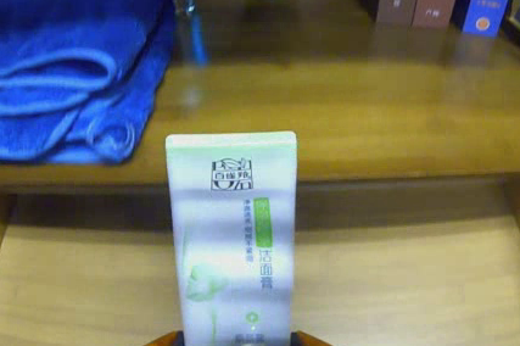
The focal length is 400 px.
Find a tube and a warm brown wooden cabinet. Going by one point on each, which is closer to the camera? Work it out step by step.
Tube: pixel (231, 255), depth ~ 12.4 cm
Warm brown wooden cabinet: pixel (364, 87), depth ~ 26.3 cm
Comparison: 12.4 < 26.3
Answer: tube
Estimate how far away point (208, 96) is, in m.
0.27
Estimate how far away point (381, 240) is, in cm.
31.5
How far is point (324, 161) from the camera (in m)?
0.22
